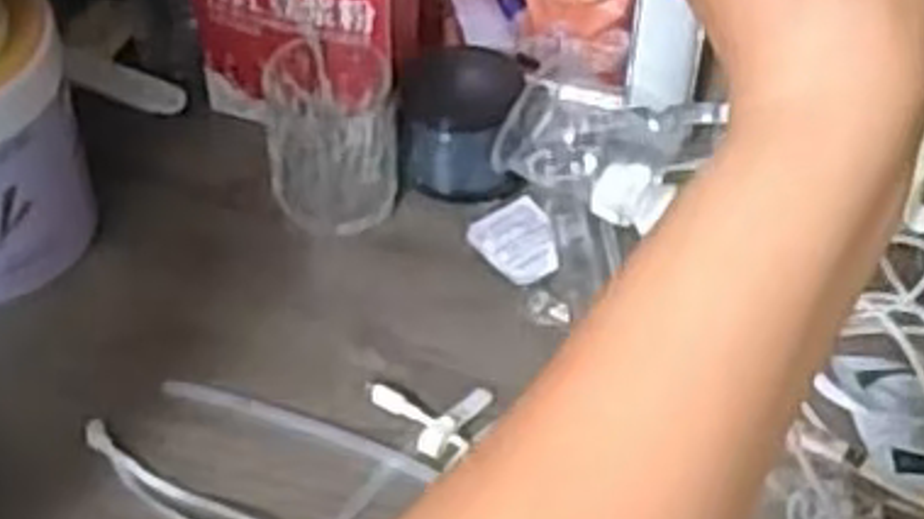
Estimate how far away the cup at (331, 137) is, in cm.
78.9
